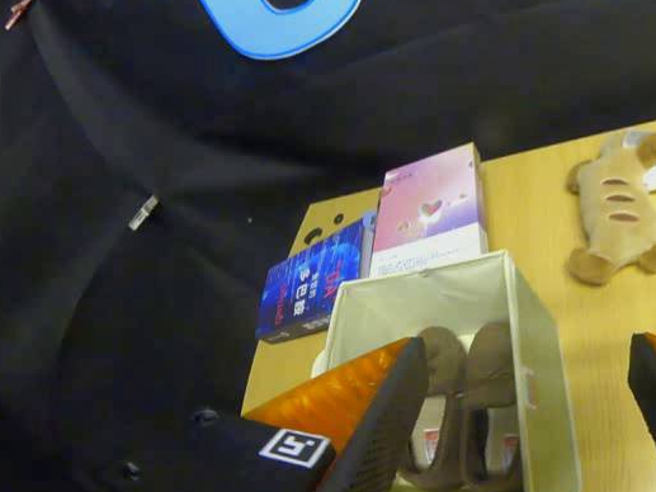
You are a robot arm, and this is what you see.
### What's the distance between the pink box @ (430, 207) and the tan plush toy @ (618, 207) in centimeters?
25.3 cm.

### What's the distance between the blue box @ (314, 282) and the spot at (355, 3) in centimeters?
51.7 cm.

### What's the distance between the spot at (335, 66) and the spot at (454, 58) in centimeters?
21.7 cm.

